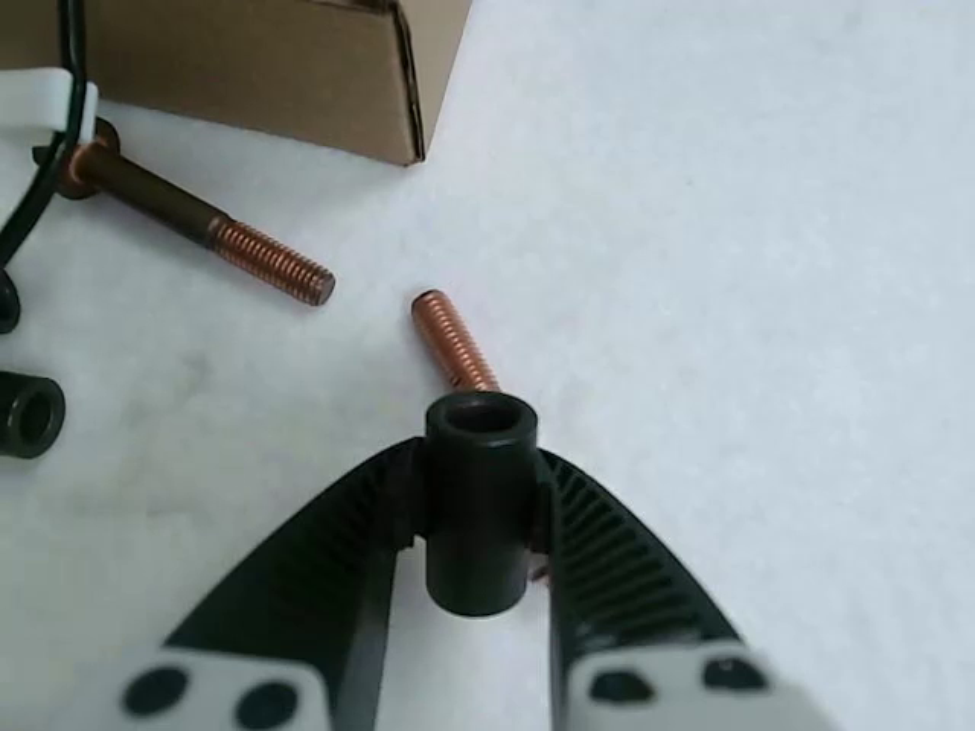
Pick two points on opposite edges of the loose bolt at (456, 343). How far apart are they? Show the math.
Actual size ≈ 1.0 cm
Edges: (433, 358), (471, 335)
Apparent size = √((471 - 433)² + (358 - 335)²) = 44 px
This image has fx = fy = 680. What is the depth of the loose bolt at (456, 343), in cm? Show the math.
Depth = focal length × actual size / apparent size = 680 × 1.0 / 44 = 15.5 cm
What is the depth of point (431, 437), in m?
0.121
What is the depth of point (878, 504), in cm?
15.6
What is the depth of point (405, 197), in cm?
17.2
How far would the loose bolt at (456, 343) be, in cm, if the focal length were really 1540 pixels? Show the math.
Depth = focal length × actual size / apparent size = 1540 × 1.0 / 44 = 35.0 cm
